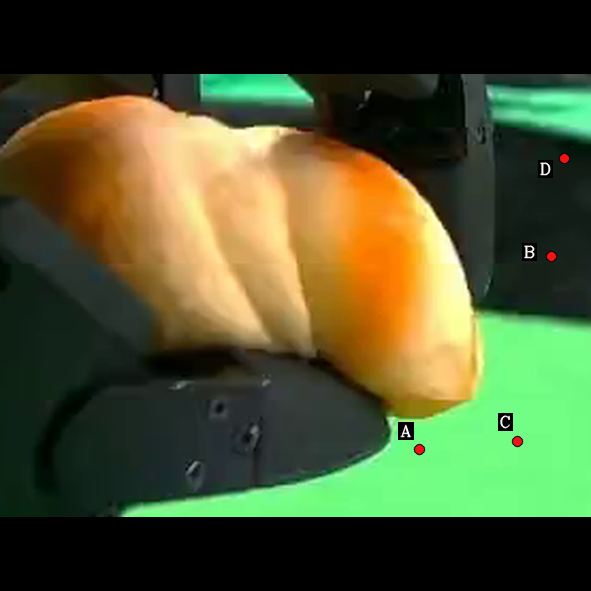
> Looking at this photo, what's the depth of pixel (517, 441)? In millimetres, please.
roughly 318 millimeters
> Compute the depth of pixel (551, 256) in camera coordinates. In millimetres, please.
roughly 725 millimeters
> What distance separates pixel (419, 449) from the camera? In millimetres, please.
roughly 312 millimeters
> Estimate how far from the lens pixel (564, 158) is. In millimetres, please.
roughly 703 millimeters
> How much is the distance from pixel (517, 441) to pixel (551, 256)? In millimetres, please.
roughly 439 millimeters
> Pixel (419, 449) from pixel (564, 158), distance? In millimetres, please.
roughly 467 millimeters
